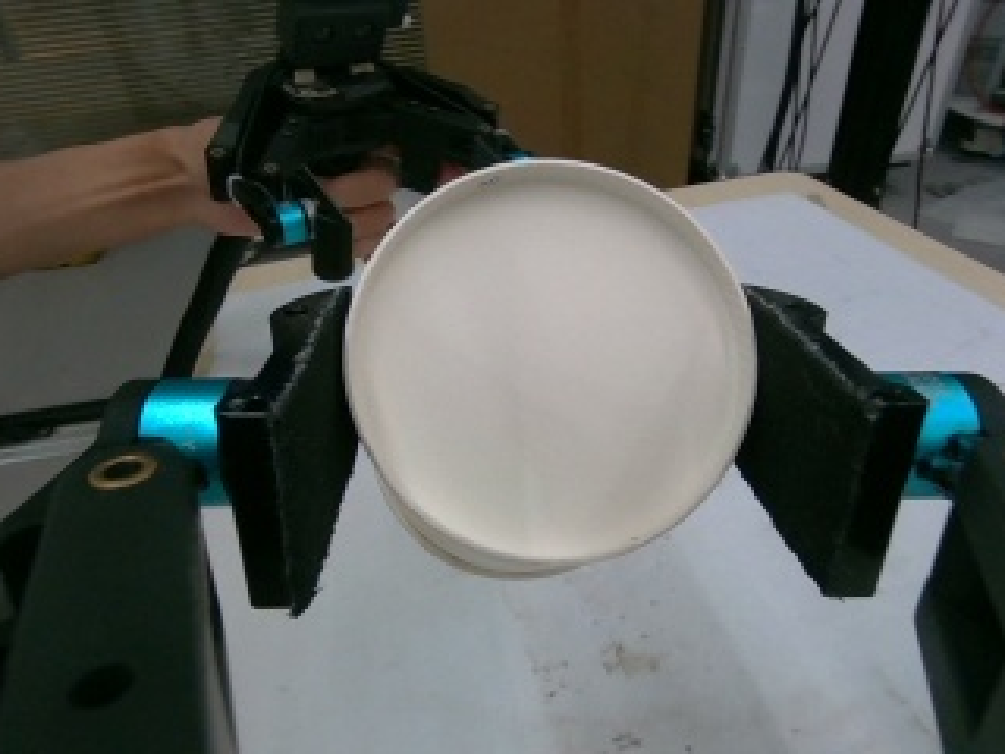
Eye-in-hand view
Could you tell me the width of the paper cup at [548, 359]? Measure in cm. Answer in a sentence. The paper cup at [548, 359] measures 5.7 cm across.
What's the camera's distance to the paper cup at [548, 359]? Measure in cm. Answer in a sentence. From where the picture was taken, the paper cup at [548, 359] is about 9.8 cm away.
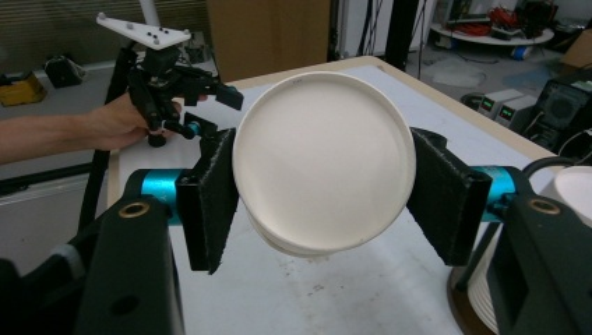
What's the camera's distance to the paper cup at [323, 155]? Measure in cm. Answer in a sentence. From where the picture was taken, the paper cup at [323, 155] is about 9.9 cm away.
